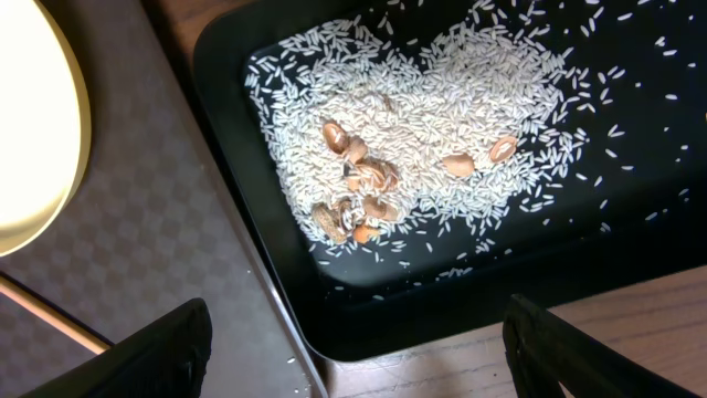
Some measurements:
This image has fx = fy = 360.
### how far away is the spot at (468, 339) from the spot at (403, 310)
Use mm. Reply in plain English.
About 54 millimetres, straight-line.

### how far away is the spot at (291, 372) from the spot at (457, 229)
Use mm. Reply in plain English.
About 148 millimetres, straight-line.

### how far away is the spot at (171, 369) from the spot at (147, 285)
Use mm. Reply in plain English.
About 184 millimetres, straight-line.

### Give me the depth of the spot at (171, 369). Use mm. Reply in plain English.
79 millimetres or so.

